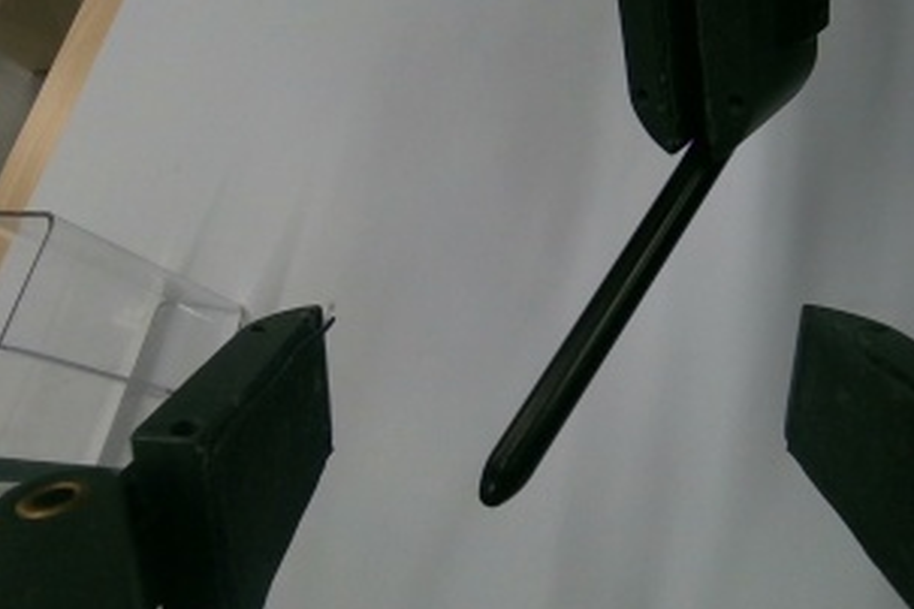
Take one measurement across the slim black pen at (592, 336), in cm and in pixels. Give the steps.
Actual span ≈ 7.3 cm
Opposite edges: (485, 504), (711, 154)
Span in the image = √((711 − 485)² + (504 − 154)²) = 417 px
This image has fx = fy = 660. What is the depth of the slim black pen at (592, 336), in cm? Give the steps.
Distance = focal length × actual span / span in the image = 660 × 7.3 / 417 = 11.6 cm
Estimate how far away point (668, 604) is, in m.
0.174
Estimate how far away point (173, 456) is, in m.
0.065
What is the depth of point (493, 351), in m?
0.222
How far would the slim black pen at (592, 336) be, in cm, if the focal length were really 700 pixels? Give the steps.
Distance = focal length × actual span / span in the image = 700 × 7.3 / 417 = 12.3 cm
